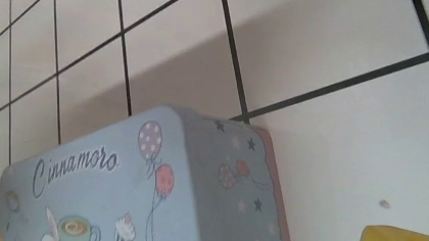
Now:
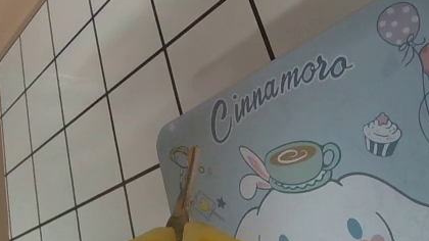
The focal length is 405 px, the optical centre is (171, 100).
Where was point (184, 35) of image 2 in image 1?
[73, 67]
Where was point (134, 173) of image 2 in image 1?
hidden
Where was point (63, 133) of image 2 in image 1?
out of view
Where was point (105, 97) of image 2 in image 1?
[8, 106]
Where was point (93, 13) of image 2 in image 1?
[11, 21]
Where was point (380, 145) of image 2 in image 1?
[122, 240]
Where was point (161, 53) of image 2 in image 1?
[54, 79]
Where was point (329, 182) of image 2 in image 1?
out of view
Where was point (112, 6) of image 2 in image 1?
[26, 20]
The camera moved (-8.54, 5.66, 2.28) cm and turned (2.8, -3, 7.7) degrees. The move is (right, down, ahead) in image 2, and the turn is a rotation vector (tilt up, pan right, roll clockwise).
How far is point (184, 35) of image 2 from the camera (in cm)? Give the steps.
Match in image 1: (73, 67)
Lens distortion: small
Without the rotation = (73, 67) rotated by (-2.8, 3, -7.7) degrees = (93, 99)
Disparity in x = 93 − 184 = -91 px
Pixels from centre = 93 − 171 = -78 px
Depth = (focal length × move right − pixels from centre × move ahead) ÷ disparity = (405 × (-8.54) − (-78) × 2.28) ÷ (-91) = (-3458.7 − (-177.84)) ÷ (-91) = -3280.86 ÷ (-91) = 36.1 cm
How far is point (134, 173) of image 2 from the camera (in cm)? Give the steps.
Match in image 1: hidden, so can't triangulate
Depth ≈ 39.3 cm
